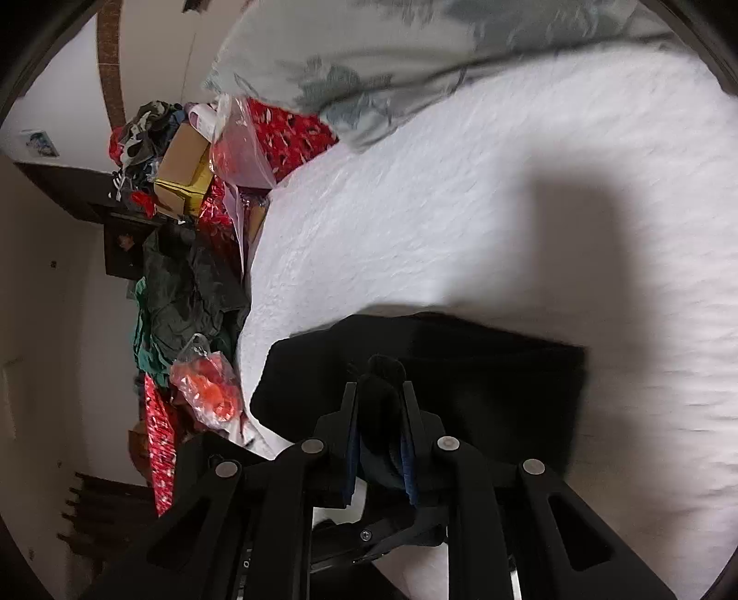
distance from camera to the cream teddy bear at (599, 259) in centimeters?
not in the image
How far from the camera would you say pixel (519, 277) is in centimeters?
15.8
